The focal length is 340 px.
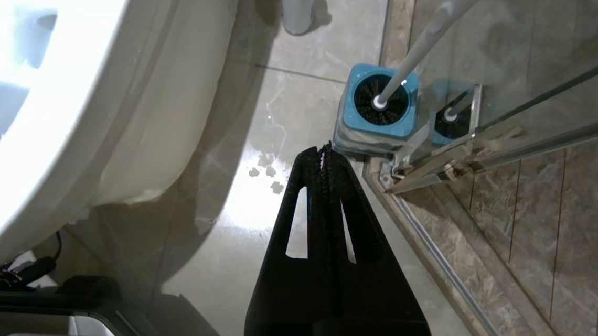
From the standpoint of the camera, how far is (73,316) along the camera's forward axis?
354mm

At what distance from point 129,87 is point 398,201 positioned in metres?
0.451

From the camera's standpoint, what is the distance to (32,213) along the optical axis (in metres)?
0.232

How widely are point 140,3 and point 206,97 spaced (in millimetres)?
364

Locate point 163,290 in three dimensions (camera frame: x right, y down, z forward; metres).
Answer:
(-0.245, 0.221, 0.590)

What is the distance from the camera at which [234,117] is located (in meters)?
0.634

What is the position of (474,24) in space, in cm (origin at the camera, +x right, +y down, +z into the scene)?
(17.4, -14.2, 34.0)

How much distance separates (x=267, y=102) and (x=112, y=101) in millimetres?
393

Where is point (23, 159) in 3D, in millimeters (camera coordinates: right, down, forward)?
(-192, -6, 224)

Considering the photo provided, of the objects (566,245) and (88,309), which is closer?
(88,309)

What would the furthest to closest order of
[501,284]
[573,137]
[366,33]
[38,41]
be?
[366,33], [501,284], [38,41], [573,137]

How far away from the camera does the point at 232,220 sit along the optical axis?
611 millimetres

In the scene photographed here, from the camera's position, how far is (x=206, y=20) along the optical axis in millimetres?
528

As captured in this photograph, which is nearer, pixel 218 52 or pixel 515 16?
pixel 515 16

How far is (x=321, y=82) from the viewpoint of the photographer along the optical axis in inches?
25.71

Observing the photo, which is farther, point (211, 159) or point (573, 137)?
point (211, 159)

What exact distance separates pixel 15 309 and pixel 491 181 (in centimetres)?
72.7

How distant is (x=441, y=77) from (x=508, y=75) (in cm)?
12.9

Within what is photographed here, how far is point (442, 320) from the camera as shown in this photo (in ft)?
1.903

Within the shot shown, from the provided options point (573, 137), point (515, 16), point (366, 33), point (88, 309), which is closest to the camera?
point (573, 137)

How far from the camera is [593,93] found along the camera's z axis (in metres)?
0.195

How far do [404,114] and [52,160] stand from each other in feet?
1.338

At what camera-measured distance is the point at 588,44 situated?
0.204m
